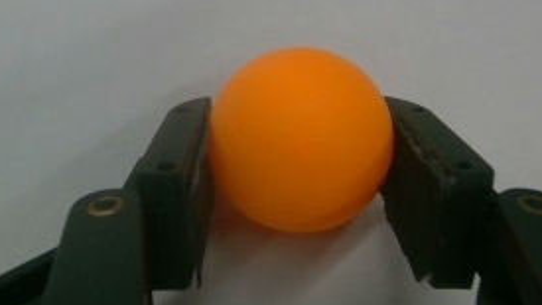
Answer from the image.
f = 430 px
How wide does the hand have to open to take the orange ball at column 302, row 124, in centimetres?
3.5
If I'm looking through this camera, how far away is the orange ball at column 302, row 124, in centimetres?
7.2
